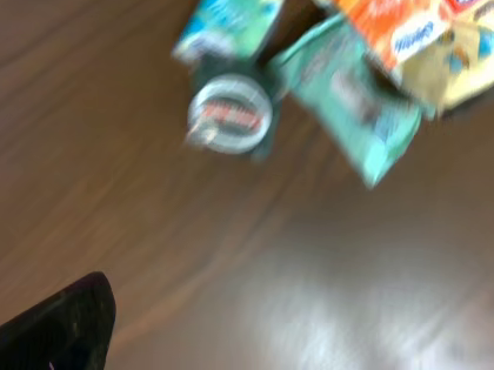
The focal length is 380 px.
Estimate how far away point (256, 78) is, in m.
0.276
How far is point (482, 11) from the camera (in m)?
0.256
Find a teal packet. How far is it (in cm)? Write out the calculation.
Location: (369, 119)
Edges: (302, 36), (400, 155)
Size in pixels = √((400 − 302)² + (155 − 36)²) = 154 px
Physical size ≈ 11.6 cm
Depth = focal length × physical size ÷ size in pixels = 380 × 11.6 ÷ 154 = 28.6 cm
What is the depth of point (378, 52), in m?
0.269
